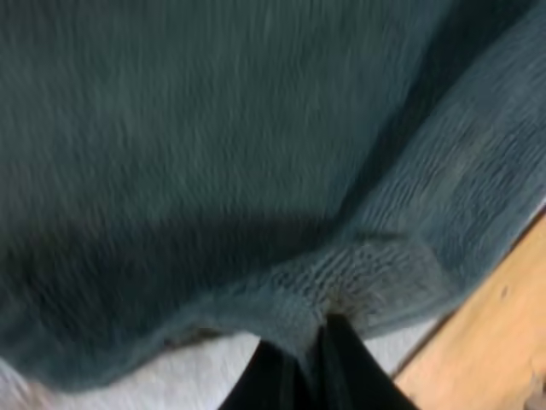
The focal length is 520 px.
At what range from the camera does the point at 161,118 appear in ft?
0.343

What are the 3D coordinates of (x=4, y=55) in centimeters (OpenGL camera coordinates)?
(-4.5, 2.5, -8.4)

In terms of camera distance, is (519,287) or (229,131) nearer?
(229,131)

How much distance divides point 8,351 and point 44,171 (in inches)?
1.41

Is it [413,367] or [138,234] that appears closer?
[138,234]

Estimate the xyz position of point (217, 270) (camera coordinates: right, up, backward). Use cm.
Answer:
(-1.5, -1.3, -11.9)

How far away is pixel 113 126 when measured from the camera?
10.0 centimetres

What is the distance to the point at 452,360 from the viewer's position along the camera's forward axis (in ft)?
0.781

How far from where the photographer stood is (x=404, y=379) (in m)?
0.223

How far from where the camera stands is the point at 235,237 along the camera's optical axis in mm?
121

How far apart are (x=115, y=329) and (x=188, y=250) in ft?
0.072

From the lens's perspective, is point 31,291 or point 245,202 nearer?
point 31,291

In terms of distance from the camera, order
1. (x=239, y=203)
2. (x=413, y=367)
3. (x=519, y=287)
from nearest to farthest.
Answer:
(x=239, y=203) → (x=413, y=367) → (x=519, y=287)

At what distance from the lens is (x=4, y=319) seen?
98 mm

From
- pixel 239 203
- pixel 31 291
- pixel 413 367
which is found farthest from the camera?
pixel 413 367

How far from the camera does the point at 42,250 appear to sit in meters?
0.099

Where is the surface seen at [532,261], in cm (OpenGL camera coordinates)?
(12.0, -2.3, -25.2)

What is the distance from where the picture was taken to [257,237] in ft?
0.407

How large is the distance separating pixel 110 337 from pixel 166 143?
0.042 m

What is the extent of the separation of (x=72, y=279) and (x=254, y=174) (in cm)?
4.4

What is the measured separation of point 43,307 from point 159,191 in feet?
0.103

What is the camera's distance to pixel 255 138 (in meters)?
0.118
